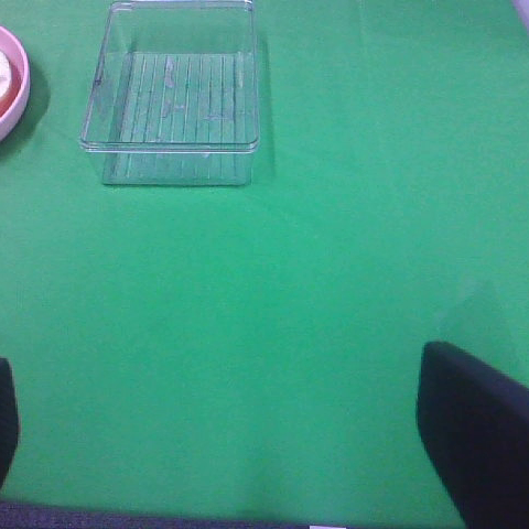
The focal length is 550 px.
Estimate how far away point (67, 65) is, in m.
0.533
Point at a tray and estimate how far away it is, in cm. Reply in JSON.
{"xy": [171, 99], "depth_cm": 50.2}
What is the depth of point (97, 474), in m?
0.318
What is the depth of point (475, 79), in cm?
51.2
